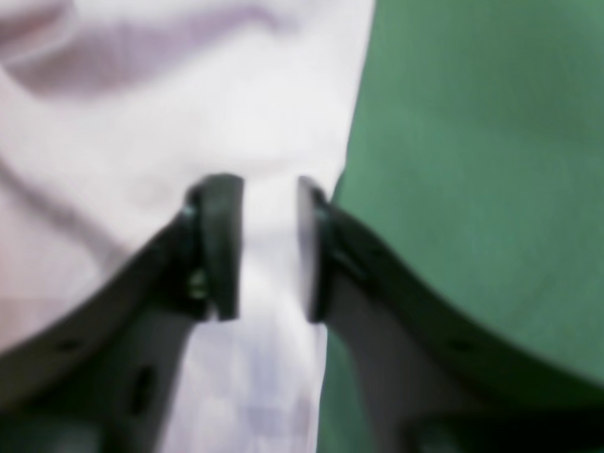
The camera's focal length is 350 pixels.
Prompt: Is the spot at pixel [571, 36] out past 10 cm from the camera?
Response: yep

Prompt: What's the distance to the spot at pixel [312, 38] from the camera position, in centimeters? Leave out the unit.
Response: 17.9

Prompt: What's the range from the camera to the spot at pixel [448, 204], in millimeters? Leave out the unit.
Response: 173

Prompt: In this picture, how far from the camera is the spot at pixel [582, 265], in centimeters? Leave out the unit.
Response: 17.3

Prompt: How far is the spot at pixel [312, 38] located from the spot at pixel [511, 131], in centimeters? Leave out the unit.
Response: 10.9

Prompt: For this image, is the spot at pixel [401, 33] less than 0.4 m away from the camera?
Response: yep

